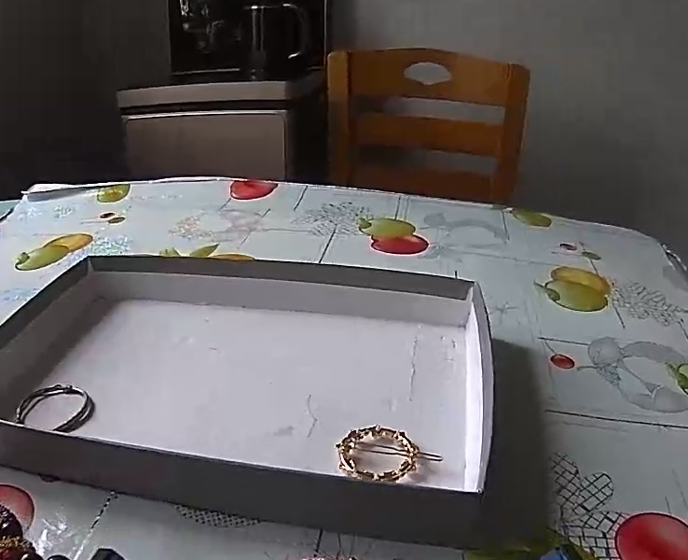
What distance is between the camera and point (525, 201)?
4.891ft

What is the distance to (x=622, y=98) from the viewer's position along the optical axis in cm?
131.3

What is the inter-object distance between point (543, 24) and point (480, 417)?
1.309 meters

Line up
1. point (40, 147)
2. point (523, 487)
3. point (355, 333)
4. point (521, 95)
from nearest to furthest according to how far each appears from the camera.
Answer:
point (523, 487), point (355, 333), point (521, 95), point (40, 147)

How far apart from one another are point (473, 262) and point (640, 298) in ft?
0.511

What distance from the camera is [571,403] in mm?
327

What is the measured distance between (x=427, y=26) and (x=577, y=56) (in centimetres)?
37.8

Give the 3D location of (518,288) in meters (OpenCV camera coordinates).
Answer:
(0.144, 0.004, 0.463)

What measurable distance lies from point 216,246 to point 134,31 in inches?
49.55

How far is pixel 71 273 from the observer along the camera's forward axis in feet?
1.317

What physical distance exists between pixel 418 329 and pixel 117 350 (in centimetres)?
20.5

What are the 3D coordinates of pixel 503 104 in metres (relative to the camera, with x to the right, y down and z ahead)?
(0.337, -0.388, 1.164)

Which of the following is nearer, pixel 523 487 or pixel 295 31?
pixel 523 487

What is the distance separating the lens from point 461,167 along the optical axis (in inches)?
50.82

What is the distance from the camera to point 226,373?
343 millimetres

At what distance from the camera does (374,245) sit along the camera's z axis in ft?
1.745

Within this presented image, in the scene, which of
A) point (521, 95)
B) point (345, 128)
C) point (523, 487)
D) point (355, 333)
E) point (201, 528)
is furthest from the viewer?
point (345, 128)

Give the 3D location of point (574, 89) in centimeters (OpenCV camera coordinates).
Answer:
(57.8, -51.1, 133.3)

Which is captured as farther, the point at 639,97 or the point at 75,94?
the point at 75,94

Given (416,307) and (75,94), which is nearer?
(416,307)

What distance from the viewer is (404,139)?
1233 millimetres

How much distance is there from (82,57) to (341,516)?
1651 mm

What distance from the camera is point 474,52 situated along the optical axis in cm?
135.3
